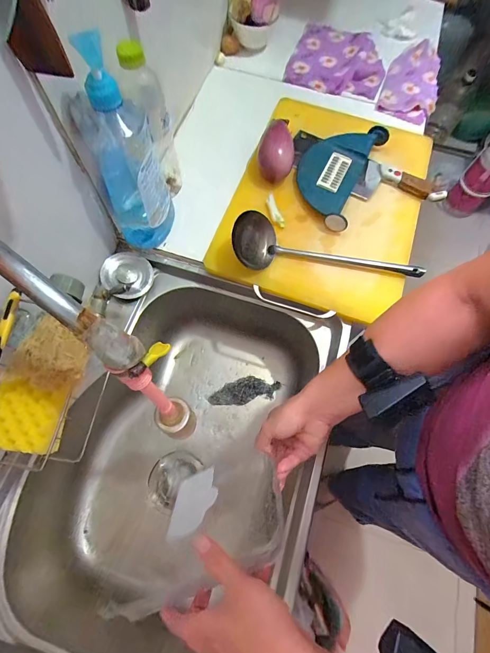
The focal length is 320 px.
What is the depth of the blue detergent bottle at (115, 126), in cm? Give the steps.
Opposite edges: (72, 34), (161, 245)
True size ≈ 32.2 cm
Size in pixels = √((161 − 72)² + (245 − 34)²) = 229 px
Distance from the camera = focal length × true size / size in pixels = 320 × 32.2 / 229 = 45.0 cm
